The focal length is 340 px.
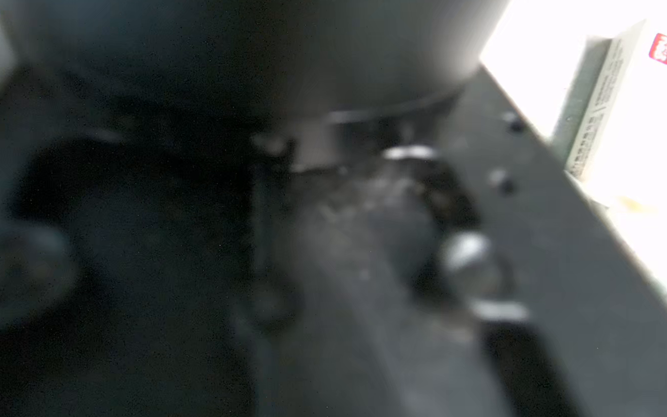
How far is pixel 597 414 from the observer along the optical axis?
29 millimetres

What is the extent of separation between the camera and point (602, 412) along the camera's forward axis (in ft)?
0.094

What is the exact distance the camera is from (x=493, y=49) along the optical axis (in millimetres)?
133

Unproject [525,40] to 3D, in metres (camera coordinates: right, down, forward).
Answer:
(0.068, -0.057, 0.133)

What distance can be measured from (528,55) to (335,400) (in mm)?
144

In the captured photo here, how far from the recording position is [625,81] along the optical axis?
125 mm

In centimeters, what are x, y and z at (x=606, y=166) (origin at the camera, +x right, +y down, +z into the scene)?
(8.9, -1.3, 12.5)

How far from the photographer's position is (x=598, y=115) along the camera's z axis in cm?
13.0

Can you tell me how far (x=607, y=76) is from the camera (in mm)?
133

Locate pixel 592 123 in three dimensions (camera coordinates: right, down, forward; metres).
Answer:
(0.089, -0.028, 0.132)

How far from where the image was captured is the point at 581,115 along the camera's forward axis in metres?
0.138

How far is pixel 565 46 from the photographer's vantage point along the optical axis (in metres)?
0.135

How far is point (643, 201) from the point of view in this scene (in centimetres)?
12.9
